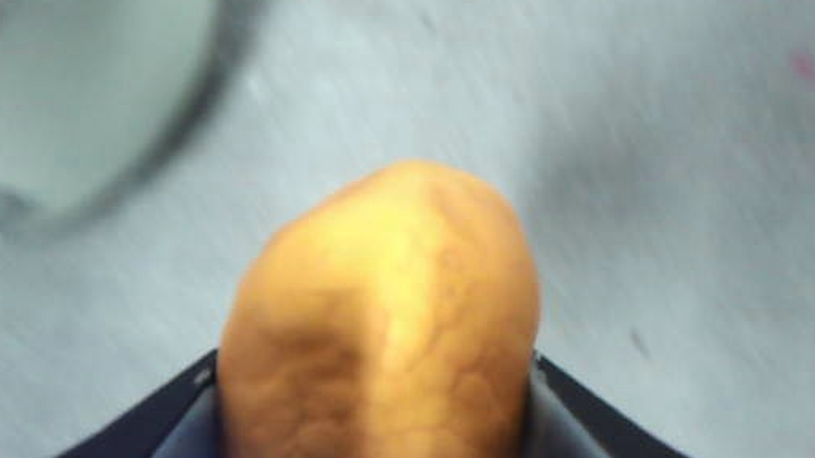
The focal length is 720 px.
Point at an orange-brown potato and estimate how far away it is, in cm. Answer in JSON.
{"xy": [379, 336], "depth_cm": 9.8}
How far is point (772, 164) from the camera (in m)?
0.297
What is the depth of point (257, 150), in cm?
34.2
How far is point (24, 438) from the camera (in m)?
0.341
